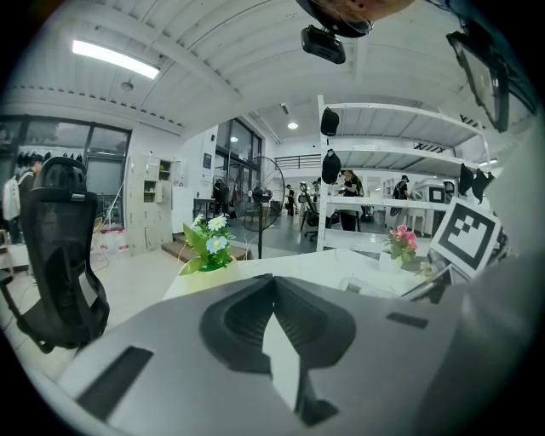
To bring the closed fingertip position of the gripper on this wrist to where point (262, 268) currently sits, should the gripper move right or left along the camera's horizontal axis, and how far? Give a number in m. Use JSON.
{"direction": "left", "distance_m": 0.037}

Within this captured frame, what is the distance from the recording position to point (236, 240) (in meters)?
2.26

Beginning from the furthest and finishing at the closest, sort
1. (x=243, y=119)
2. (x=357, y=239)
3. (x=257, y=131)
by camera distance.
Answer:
(x=257, y=131)
(x=243, y=119)
(x=357, y=239)

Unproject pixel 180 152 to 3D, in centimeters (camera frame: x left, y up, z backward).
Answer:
(229.8, 161.5, -264.4)

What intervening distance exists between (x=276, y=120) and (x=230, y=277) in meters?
6.95

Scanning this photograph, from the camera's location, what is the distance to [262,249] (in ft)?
6.31

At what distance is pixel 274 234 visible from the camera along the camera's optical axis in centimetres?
277.8

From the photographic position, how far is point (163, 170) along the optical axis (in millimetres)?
2052

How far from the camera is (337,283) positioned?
0.974 ft

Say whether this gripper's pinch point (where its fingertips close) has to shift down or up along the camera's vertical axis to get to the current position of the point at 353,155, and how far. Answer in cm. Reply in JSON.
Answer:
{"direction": "up", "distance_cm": 58.7}

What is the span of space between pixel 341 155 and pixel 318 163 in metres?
5.99

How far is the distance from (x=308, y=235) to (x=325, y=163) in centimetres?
204.8

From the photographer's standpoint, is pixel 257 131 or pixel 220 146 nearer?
pixel 220 146

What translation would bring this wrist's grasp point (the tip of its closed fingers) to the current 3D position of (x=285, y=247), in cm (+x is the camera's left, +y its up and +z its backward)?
(-20.6, -44.2, -185.8)

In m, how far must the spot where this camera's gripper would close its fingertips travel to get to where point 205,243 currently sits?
0.18

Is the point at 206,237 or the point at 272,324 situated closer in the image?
the point at 272,324

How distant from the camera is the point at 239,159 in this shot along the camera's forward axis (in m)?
5.18

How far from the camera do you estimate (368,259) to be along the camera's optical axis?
426 millimetres

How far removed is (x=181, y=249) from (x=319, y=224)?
2292mm

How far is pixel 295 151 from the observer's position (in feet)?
21.84

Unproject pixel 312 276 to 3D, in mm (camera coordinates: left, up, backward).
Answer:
(-114, -173, -337)

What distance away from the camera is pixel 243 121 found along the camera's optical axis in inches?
199.09

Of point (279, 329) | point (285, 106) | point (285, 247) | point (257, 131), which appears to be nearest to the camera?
point (279, 329)

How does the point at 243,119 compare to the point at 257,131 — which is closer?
the point at 243,119

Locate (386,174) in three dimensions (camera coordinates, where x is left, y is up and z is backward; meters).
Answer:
(-5.085, 1.824, -4.462)

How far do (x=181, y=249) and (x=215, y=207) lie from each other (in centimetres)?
196.1

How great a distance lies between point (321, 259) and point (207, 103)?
300.4 cm
